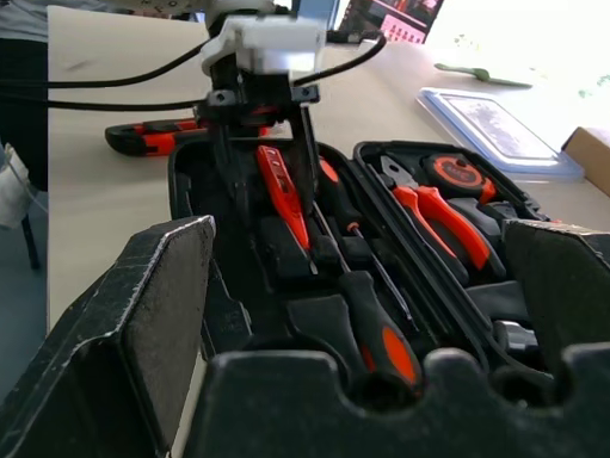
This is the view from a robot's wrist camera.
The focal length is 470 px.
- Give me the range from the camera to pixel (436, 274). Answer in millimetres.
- 293 mm
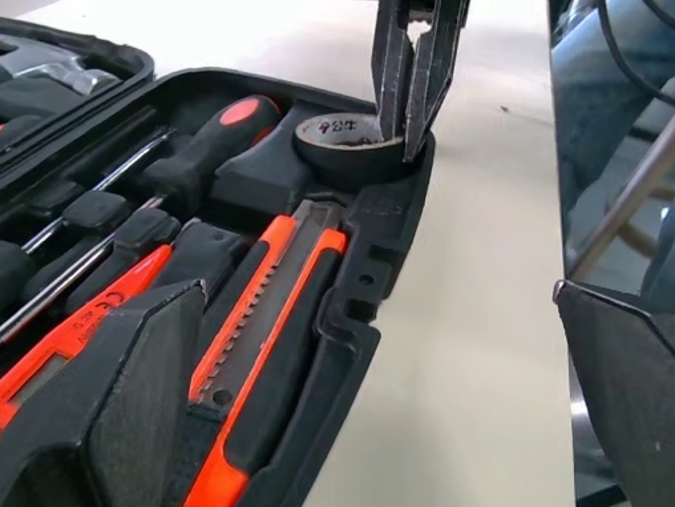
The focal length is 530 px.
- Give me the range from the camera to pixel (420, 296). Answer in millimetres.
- 188 mm
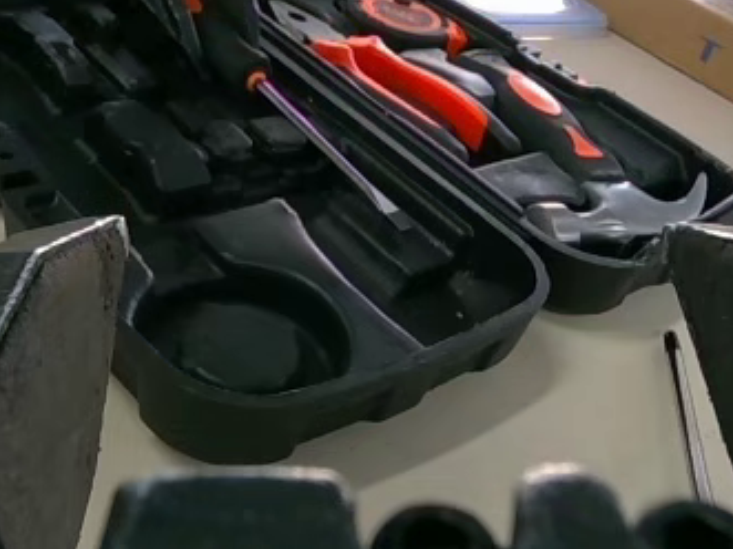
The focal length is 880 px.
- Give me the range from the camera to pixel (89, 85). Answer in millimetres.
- 314 mm
